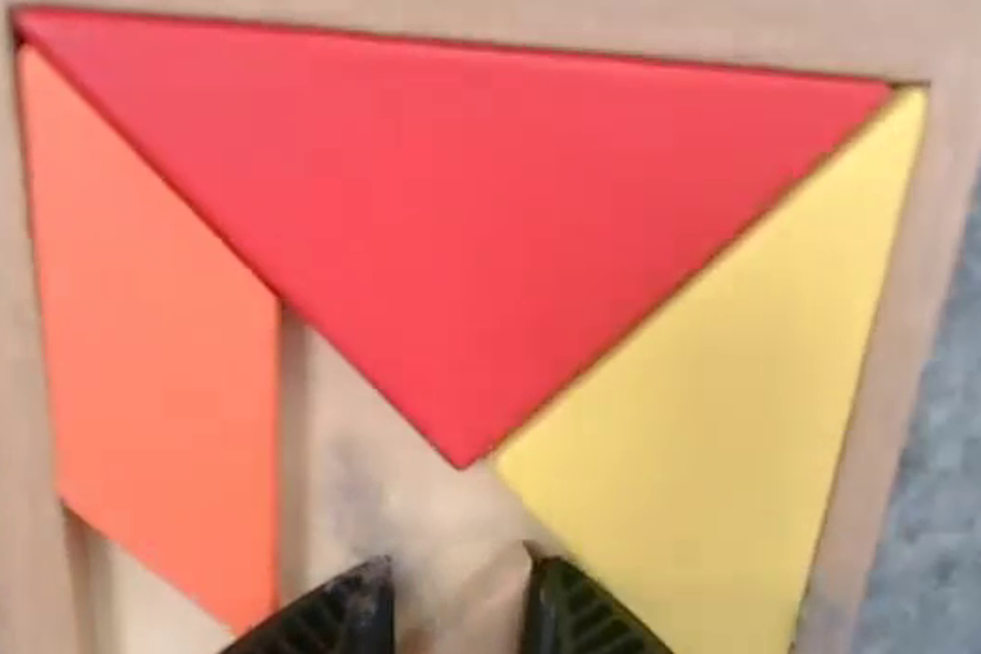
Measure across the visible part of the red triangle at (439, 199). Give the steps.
Real size ≈ 4.6 cm
Opposite edges: (419, 429), (453, 45)
Size in the image = √((453 − 419)² + (429 − 45)²) = 386 px
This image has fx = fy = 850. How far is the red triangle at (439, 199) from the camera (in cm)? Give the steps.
Distance from the camera = focal length × real size / size in the image = 850 × 4.6 / 386 = 10.1 cm
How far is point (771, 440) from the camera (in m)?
0.124
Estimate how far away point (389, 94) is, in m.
0.098
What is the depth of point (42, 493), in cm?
10.7
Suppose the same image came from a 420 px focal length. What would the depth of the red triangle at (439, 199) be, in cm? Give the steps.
Distance from the camera = focal length × real size / size in the image = 420 × 4.6 / 386 = 5.0 cm
